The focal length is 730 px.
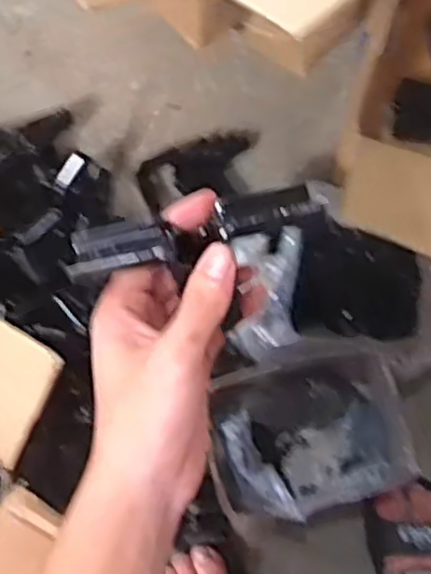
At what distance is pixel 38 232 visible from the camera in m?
0.803

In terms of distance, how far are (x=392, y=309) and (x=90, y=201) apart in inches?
15.07

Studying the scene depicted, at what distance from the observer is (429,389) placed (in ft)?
2.751

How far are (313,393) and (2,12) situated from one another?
2.098ft

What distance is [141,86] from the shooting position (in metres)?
0.960

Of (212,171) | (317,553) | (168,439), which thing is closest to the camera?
(168,439)

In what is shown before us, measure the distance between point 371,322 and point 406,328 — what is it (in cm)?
4.1

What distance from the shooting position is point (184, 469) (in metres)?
0.368

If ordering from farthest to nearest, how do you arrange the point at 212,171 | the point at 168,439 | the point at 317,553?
the point at 212,171 > the point at 317,553 > the point at 168,439

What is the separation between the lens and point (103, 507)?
0.355 meters

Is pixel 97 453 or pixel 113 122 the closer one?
pixel 97 453

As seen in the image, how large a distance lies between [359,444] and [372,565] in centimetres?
13.2

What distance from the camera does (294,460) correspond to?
0.839 metres

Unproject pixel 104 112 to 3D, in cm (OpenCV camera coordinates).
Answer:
(-14.7, -23.0, 95.8)

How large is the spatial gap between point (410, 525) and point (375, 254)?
0.306 metres

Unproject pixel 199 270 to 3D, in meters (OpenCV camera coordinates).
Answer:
(-0.008, -0.008, 0.360)

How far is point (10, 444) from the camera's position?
705 millimetres

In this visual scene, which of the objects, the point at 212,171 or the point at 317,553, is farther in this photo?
the point at 212,171

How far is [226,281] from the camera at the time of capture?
35.8 cm

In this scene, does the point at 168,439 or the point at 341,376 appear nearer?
the point at 168,439

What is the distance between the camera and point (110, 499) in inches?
13.98

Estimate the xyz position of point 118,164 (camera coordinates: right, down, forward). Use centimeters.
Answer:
(-12.8, -16.1, 95.4)

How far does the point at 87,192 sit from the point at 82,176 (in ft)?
0.065
